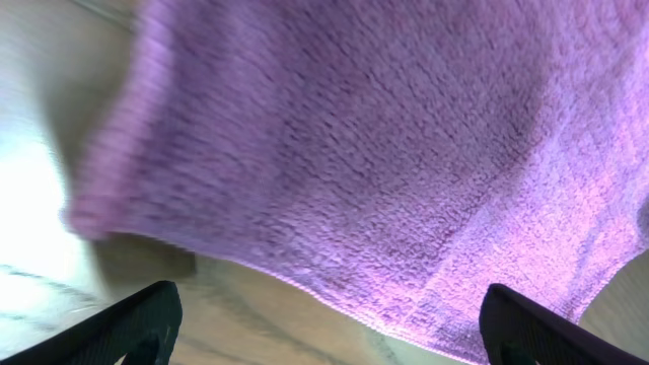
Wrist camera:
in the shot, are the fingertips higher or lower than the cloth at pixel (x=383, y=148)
lower
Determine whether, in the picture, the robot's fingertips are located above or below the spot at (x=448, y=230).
below
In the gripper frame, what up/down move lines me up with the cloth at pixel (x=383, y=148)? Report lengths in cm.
up by 3 cm
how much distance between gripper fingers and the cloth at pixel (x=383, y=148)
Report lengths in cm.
about 5 cm
